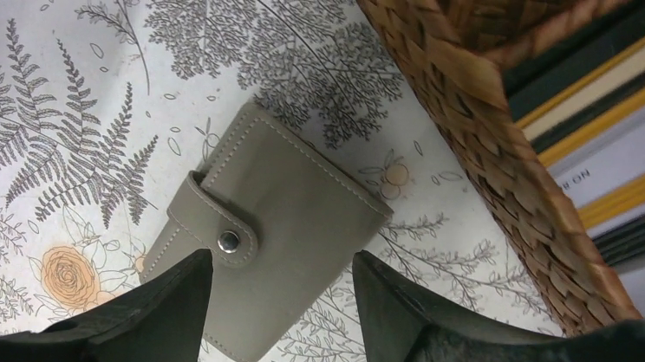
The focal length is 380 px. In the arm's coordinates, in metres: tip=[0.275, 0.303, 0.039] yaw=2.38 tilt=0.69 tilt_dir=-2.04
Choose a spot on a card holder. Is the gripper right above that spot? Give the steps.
Card holder: pixel (268, 207)
Where the gripper would land: (290, 246)
Offset right in the image ≈ -0.008 m
Offset up in the image ≈ 0.017 m
Image right, in the arm's axes = (cos(yaw), sin(yaw)) = (cos(2.38), sin(2.38)) = (-0.724, 0.690)
Image up, in the arm's axes = (-sin(yaw), cos(yaw)) = (-0.690, -0.724)
Move = offset right × image right + offset up × image up = -0.008 × (-0.724, 0.690) + 0.017 × (-0.690, -0.724) = (-0.006, -0.018) m
Goal = tip + move = (0.275, 0.303) + (-0.006, -0.018) = (0.269, 0.285) m
Length of the move = √((-0.006)² + (-0.018)²) = 0.019 m
Lined up (within 0.02 m)? 0.019 < 0.02, so yes
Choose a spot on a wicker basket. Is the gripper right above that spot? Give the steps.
Wicker basket: pixel (454, 41)
Where the gripper would land: (290, 246)
Offset right in the image ≈ 0.050 m
Offset up in the image ≈ 0.067 m
Image right, in the arm's axes = (cos(yaw), sin(yaw)) = (cos(2.38), sin(2.38)) = (-0.724, 0.690)
Image up, in the arm's axes = (-sin(yaw), cos(yaw)) = (-0.690, -0.724)
Move = offset right × image right + offset up × image up = 0.050 × (-0.724, 0.690) + 0.067 × (-0.690, -0.724) = (-0.082, -0.014) m
Goal = tip + move = (0.275, 0.303) + (-0.082, -0.014) = (0.193, 0.289) m
Length of the move = √((-0.082)² + (-0.014)²) = 0.083 m
Lined up (within 0.02 m)? 0.083 ≥ 0.02, so no
